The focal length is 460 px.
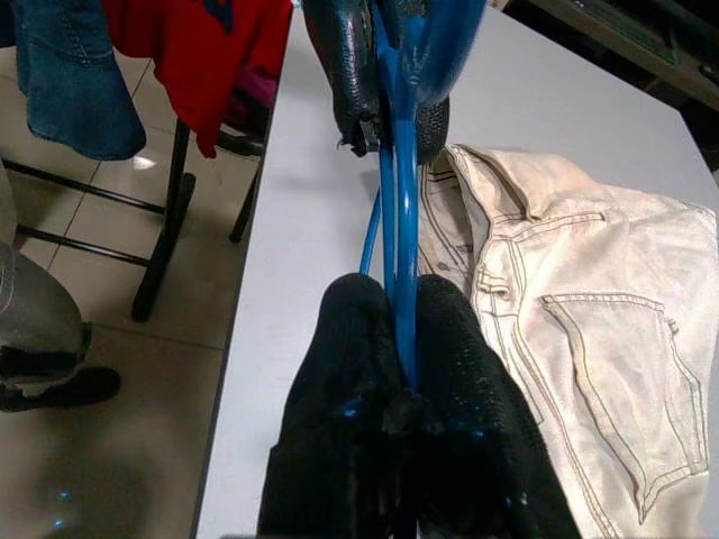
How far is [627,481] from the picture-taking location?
278mm

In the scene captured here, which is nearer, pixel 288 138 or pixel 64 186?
pixel 288 138

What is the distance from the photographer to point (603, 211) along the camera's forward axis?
42.0cm

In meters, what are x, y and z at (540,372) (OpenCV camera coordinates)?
(0.126, 0.075, 0.311)

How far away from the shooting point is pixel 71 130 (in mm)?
537

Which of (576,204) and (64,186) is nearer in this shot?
(576,204)

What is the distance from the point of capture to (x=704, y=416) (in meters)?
0.367

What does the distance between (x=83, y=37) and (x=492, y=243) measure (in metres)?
0.449

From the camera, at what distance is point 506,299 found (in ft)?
1.055

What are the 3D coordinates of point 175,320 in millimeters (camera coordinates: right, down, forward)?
(-369, 115, 921)

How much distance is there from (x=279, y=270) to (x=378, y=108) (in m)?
0.223

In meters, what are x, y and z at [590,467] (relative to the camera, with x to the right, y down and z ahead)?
(0.147, 0.129, 0.285)

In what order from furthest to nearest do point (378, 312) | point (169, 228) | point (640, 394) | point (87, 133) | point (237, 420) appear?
point (169, 228) > point (87, 133) > point (640, 394) > point (237, 420) > point (378, 312)

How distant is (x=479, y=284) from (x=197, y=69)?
1.423ft

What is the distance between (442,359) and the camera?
66mm

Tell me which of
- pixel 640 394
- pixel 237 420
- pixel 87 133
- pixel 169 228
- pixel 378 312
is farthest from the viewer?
pixel 169 228

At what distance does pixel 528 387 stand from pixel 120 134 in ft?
1.811

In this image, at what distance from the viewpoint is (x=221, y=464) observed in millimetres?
233

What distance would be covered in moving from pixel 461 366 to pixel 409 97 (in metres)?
0.044

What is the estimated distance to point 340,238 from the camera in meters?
0.338

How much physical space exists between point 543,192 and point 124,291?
2.705 feet

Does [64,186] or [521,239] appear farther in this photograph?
[64,186]

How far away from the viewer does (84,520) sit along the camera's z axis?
2.442 feet
